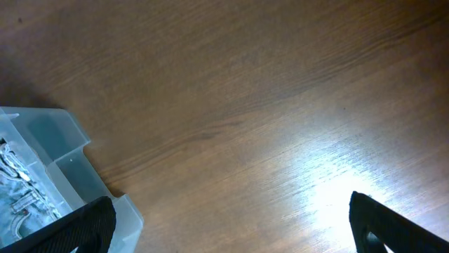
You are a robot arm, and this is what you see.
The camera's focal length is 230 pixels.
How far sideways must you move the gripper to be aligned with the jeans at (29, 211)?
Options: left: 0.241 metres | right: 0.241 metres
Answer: left: 0.241 metres
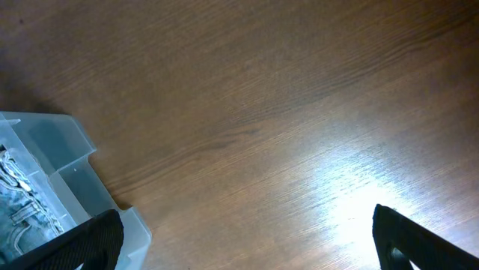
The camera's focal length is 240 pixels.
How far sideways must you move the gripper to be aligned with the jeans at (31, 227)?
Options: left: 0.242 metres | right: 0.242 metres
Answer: left: 0.242 metres
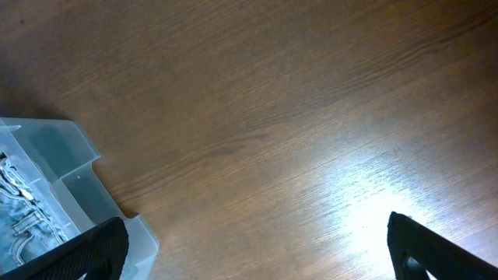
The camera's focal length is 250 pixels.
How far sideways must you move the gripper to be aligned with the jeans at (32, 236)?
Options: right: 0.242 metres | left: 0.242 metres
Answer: left: 0.242 metres
